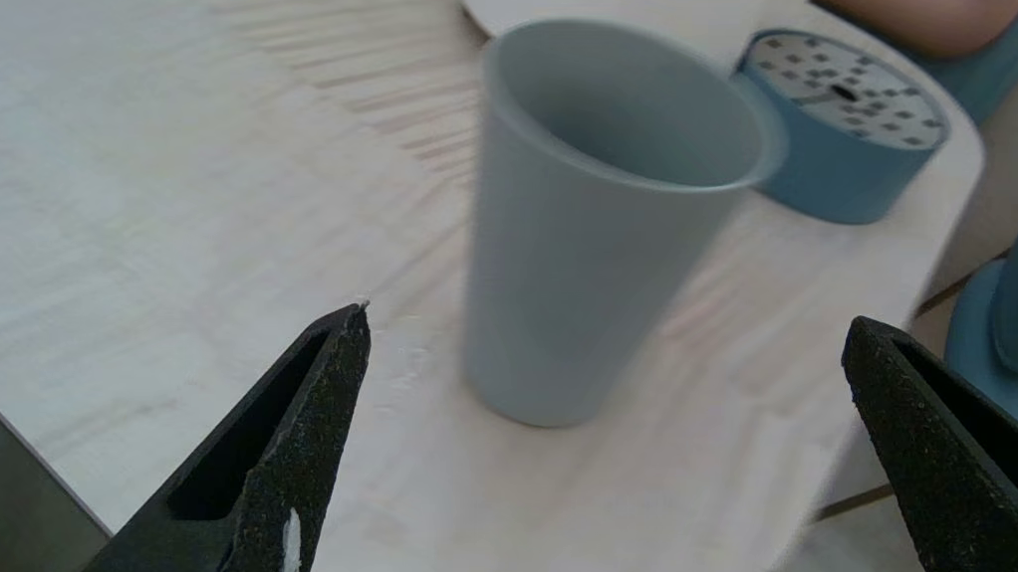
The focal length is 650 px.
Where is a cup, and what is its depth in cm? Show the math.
Pixel: (631, 144)
Endpoints: (463, 336), (675, 47)
Size in the image = √((675 - 463)² + (336 - 47)²) = 358 px
True size ≈ 11.3 cm
Depth = focal length × true size / size in the image = 650 × 11.3 / 358 = 20.5 cm
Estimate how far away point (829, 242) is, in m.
0.355
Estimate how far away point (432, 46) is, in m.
0.403
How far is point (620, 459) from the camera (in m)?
0.229
